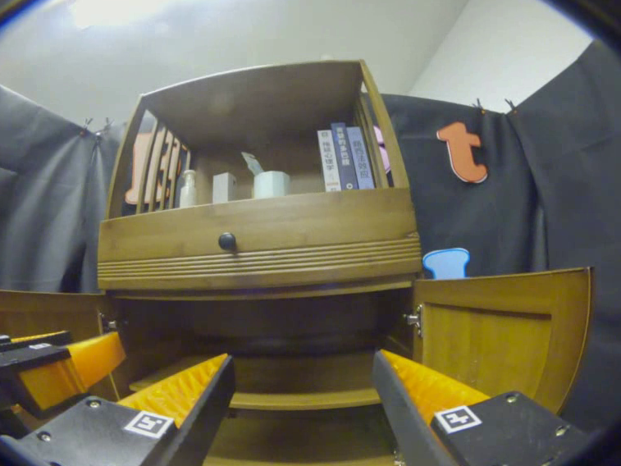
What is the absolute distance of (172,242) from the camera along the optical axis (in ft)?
0.358

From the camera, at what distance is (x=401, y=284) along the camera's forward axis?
0.109 m

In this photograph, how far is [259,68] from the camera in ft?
0.505

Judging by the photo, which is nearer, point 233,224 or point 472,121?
point 233,224

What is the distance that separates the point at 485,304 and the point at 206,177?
248mm

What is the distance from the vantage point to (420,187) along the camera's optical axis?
0.944 feet

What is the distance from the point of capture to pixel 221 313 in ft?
0.734

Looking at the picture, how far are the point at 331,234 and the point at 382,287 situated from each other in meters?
0.035

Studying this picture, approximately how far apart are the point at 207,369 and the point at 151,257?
0.065 m

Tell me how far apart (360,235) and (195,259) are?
0.072 m

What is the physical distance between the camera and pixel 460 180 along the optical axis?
11.36 inches

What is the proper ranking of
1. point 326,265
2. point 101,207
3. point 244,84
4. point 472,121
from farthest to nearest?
1. point 472,121
2. point 101,207
3. point 244,84
4. point 326,265

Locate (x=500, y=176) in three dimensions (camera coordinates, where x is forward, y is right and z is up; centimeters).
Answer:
(28.7, 26.3, 9.2)

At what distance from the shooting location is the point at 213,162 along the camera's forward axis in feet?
0.797

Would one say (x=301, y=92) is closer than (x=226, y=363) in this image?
No

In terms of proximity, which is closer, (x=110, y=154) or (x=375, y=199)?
(x=375, y=199)

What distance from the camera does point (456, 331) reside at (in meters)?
0.079

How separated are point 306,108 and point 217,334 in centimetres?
24.7

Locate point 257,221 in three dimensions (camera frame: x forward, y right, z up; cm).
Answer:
(11.1, -2.2, 0.5)

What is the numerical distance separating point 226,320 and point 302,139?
21.2 cm

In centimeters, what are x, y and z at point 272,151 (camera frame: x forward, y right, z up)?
(24.7, -3.7, 9.2)

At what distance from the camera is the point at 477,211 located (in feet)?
0.899

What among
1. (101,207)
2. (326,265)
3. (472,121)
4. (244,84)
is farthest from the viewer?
(472,121)
